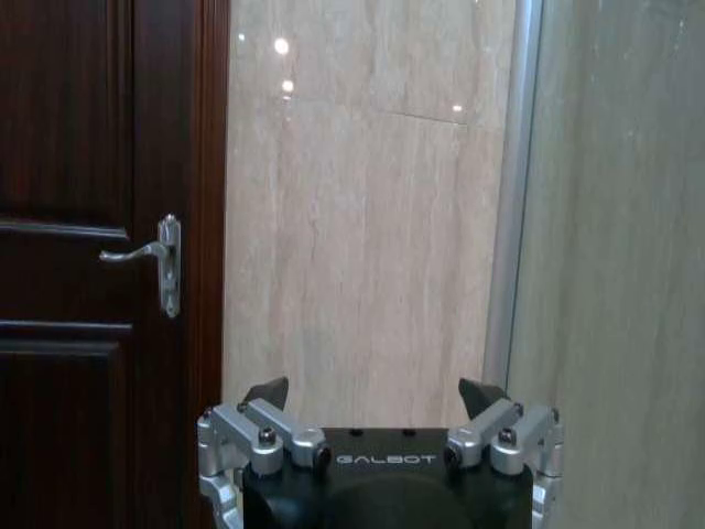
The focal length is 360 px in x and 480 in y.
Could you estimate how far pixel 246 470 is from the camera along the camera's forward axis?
126mm

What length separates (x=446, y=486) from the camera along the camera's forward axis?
0.122m

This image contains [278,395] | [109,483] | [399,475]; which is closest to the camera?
[399,475]

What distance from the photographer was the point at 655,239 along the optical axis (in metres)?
0.737

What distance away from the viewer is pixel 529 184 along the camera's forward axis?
65.8cm

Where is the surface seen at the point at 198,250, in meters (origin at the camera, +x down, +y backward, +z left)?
(-0.025, -0.587, 0.260)

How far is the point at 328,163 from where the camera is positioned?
62.7cm

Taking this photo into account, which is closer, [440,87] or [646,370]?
[440,87]

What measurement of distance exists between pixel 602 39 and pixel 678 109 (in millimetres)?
215

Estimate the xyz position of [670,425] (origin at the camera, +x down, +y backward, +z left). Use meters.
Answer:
(0.262, -0.786, -0.709)

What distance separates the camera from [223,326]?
0.607 m

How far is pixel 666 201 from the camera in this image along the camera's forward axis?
73.4 centimetres

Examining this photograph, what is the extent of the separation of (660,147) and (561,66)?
0.270 metres

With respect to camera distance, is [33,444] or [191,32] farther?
[33,444]

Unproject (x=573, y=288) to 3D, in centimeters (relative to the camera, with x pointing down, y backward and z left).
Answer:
(2.6, -70.8, -43.9)

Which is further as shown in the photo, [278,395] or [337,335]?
[337,335]

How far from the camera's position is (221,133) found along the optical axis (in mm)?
575

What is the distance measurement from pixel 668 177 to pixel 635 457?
461 mm

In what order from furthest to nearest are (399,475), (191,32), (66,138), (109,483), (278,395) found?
(109,483)
(66,138)
(191,32)
(278,395)
(399,475)

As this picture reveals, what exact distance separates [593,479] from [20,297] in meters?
1.186

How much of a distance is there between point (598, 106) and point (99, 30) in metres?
0.943

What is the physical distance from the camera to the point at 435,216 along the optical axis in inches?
26.37

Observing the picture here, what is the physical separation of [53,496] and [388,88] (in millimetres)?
893
